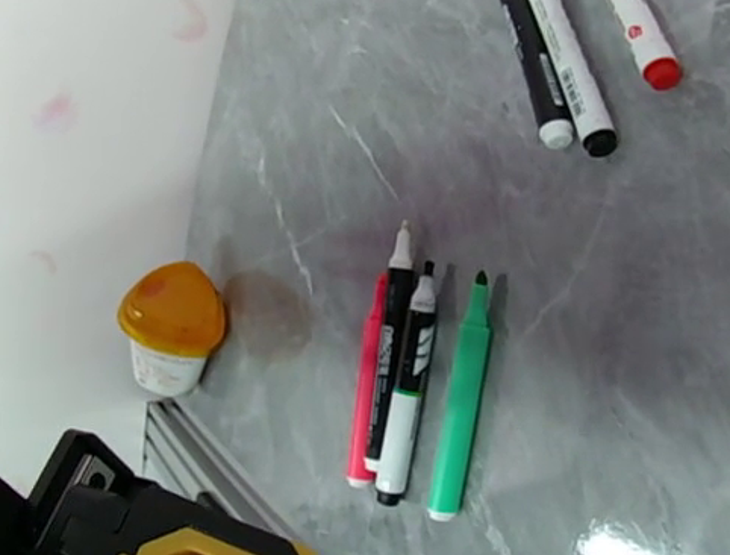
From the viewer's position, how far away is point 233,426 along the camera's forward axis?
53.9 centimetres

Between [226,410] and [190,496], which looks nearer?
[226,410]

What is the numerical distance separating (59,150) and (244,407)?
369mm

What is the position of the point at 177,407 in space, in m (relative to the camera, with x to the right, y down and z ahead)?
(-0.202, 0.138, 0.664)

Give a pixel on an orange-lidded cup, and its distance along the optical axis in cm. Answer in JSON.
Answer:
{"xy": [171, 329], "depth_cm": 52.8}

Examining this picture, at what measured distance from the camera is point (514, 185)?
0.983 feet

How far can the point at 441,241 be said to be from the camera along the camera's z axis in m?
0.339

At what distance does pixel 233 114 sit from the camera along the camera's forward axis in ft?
1.997

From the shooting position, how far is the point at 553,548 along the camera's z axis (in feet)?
0.834

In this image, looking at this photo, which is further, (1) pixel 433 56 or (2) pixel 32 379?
(2) pixel 32 379

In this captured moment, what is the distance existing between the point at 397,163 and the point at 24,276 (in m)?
0.495

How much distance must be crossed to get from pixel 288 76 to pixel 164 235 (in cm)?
29.6

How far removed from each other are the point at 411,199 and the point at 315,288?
112 millimetres

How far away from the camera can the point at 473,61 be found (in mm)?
331

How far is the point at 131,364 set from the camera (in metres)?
0.738

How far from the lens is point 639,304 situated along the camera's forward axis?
0.236 metres

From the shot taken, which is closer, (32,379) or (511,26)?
(511,26)

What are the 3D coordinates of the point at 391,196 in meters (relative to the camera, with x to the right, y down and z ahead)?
(0.016, -0.048, 0.380)
